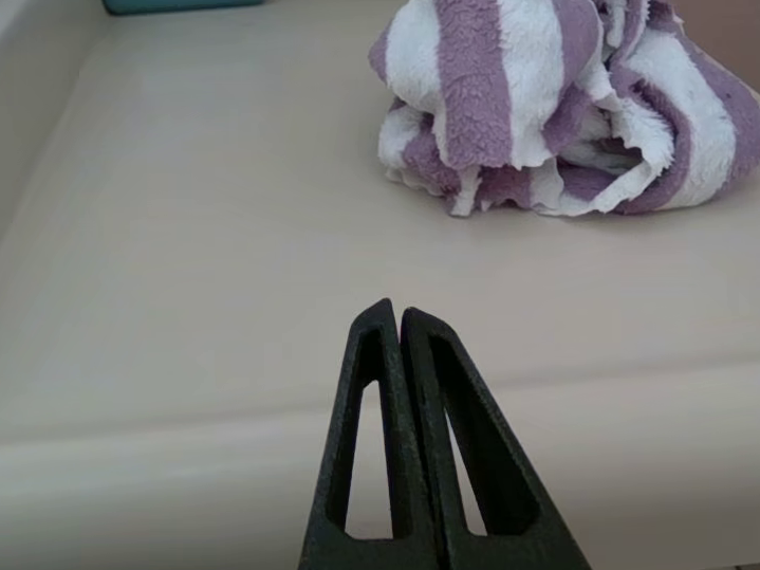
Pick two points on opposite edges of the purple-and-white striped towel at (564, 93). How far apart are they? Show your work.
Real span: about 13.7 cm
Edges: (394, 93), (751, 93)
Span in pixels = 751 - 394 = 357 px
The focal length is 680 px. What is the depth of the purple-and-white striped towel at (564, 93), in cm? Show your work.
Distance = focal length * real span / span in pixels = 680 * 13.7 / 357 = 26.1 cm
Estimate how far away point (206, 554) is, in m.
0.187
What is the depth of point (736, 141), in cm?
24.8
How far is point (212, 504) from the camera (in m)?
0.183
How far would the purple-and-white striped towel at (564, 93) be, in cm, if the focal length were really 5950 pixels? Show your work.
Distance = focal length * real span / span in pixels = 5950 * 13.7 / 357 = 228.3 cm
